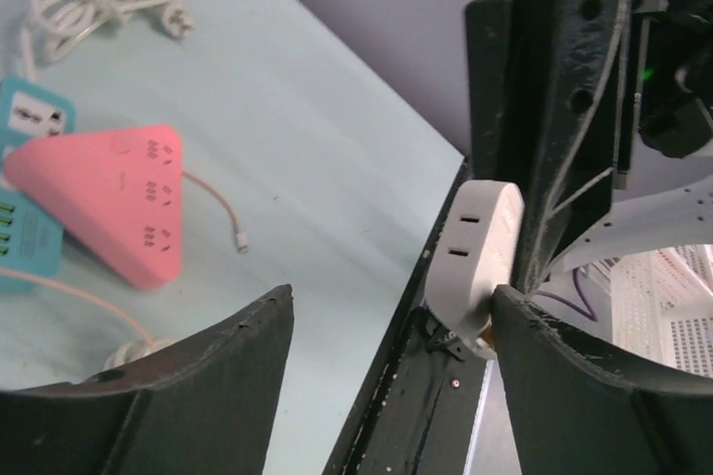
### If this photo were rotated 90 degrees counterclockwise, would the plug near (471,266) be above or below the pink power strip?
above

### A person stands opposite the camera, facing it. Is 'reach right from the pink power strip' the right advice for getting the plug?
no

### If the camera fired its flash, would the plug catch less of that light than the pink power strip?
no

